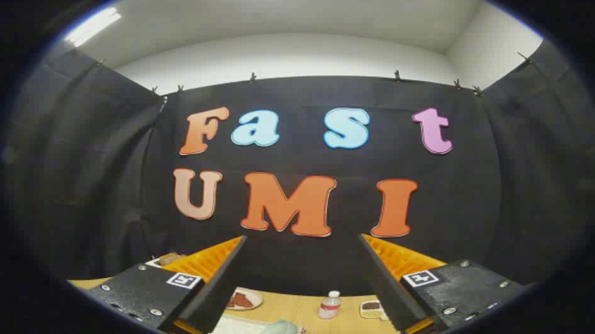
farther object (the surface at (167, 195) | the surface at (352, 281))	the surface at (167, 195)
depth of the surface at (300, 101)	83.6 cm
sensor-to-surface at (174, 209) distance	81.6 cm
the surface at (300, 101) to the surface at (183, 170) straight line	77.0 cm
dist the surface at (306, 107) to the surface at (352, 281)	83.7 cm
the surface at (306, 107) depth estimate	82.5 cm
